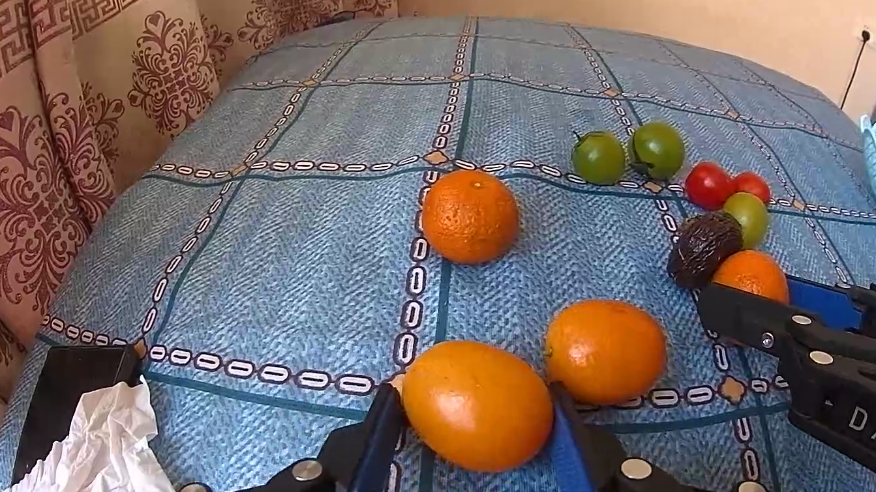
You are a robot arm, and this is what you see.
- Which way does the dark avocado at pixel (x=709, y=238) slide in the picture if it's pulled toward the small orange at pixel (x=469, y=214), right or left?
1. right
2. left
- 2.
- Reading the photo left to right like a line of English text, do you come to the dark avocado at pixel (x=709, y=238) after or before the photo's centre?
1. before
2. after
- 2.
